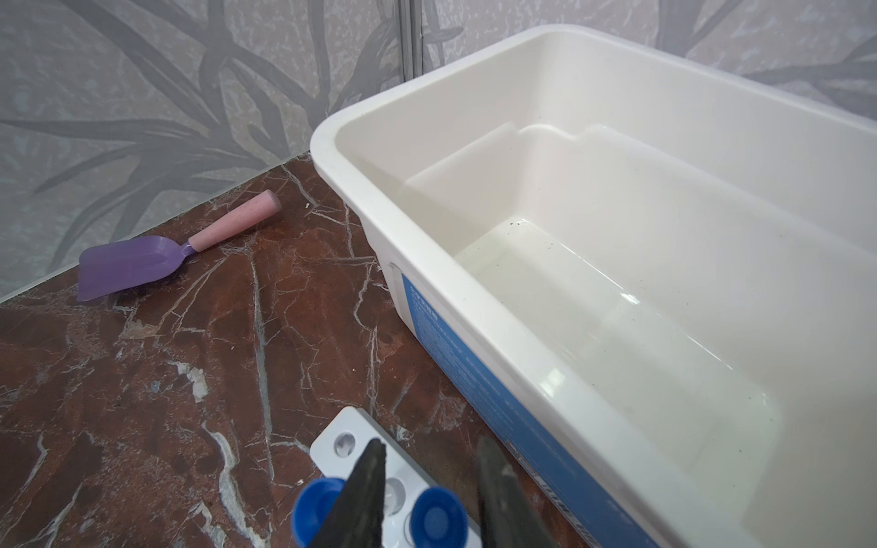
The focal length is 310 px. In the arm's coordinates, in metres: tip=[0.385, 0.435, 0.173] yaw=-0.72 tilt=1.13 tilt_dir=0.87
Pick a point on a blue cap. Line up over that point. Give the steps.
Blue cap: pixel (439, 515)
Where the gripper would land: (433, 499)
Gap right in the picture ≈ 0.005 m
Gap up in the picture ≈ -0.015 m
Picture right, in the arm's axes = (cos(yaw), sin(yaw)) = (cos(-0.72), sin(-0.72)) = (0.752, -0.659)
Picture up, in the arm's axes = (-sin(yaw), cos(yaw)) = (0.659, 0.752)
Move = gap right * picture right + gap up * picture up = 0.005 * (0.752, -0.659) + (-0.015) * (0.659, 0.752) = (-0.006, -0.015) m
Goal = tip + move = (0.385, 0.435) + (-0.006, -0.015) = (0.379, 0.420) m
Length of the move = sqrt((-0.006)^2 + (-0.015)^2) = 0.016 m
Lined up before moving (within 0.02 m)? 0.016 < 0.02, so yes
